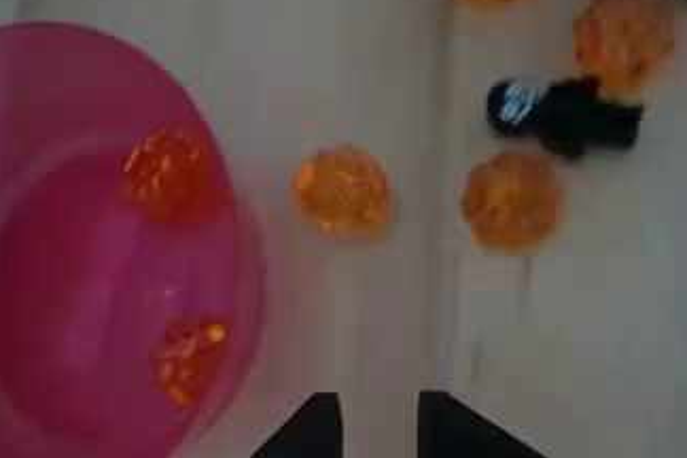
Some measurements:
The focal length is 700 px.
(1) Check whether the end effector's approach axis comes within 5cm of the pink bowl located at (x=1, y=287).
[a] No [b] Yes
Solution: [a]
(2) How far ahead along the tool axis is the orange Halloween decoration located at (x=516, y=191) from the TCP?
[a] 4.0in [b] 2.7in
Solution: [b]
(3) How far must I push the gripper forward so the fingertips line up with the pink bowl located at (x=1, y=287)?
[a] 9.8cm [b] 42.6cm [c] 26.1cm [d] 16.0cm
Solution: [a]
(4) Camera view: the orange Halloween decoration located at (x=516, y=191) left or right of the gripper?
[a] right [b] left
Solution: [a]
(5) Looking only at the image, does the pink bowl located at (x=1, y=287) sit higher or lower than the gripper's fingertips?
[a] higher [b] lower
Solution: [a]
